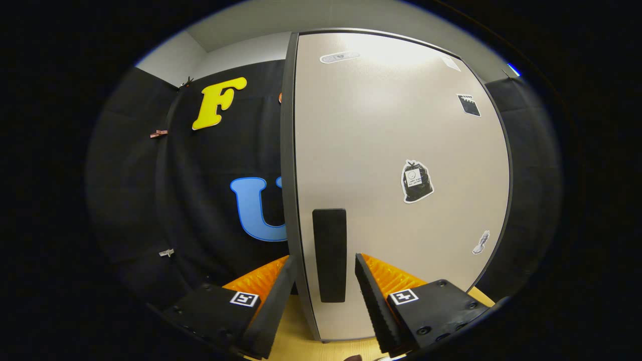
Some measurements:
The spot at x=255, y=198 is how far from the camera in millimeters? around 586 millimetres
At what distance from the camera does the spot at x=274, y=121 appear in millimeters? around 594 millimetres
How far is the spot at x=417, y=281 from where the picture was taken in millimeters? around 75 millimetres
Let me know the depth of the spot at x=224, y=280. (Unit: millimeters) around 569 millimetres
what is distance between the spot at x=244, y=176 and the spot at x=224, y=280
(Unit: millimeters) around 608 millimetres
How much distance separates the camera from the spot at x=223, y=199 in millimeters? around 578 millimetres
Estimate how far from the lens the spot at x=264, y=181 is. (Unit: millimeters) around 596 millimetres
